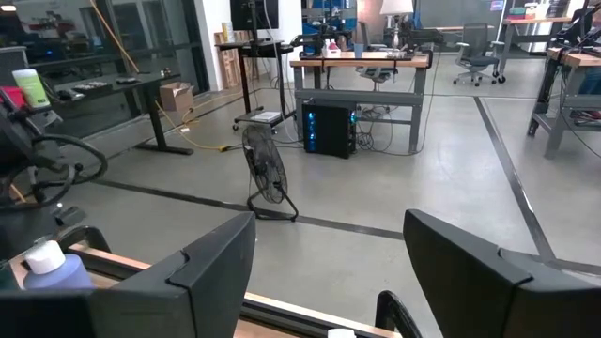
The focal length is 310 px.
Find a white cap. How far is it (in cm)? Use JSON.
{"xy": [44, 256], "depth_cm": 30.7}
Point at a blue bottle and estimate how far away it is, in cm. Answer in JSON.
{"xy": [59, 272], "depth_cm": 31.4}
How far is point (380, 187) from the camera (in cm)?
235.7
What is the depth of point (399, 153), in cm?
288.4
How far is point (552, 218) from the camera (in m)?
1.920
